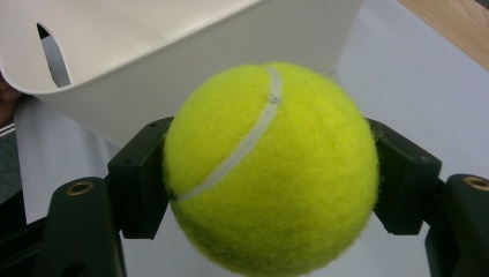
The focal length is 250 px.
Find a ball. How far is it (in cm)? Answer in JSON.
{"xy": [270, 162], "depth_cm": 6.2}
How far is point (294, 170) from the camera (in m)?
0.062
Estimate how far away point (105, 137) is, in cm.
18.3
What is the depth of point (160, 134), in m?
0.090
